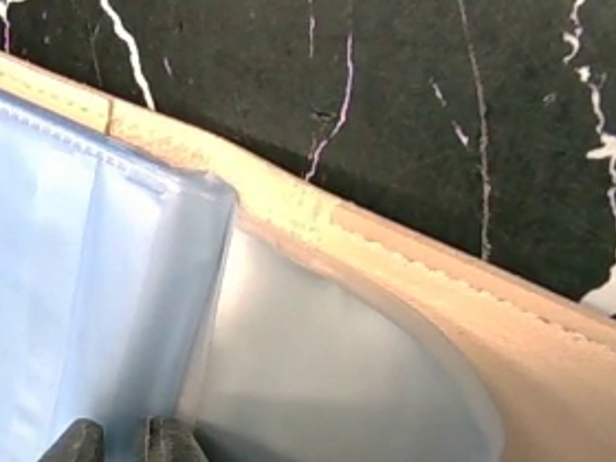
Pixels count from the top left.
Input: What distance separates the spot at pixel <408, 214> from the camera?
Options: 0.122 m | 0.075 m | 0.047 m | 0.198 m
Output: 0.122 m
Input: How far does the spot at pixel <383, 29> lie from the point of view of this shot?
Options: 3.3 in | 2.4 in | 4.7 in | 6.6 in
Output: 4.7 in
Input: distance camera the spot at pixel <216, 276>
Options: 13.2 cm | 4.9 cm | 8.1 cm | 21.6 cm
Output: 13.2 cm
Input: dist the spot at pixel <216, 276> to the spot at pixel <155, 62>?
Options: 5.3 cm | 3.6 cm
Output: 3.6 cm
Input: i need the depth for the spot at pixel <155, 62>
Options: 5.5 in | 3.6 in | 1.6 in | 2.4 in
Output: 5.5 in
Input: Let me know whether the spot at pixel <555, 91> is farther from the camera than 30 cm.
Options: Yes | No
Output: No
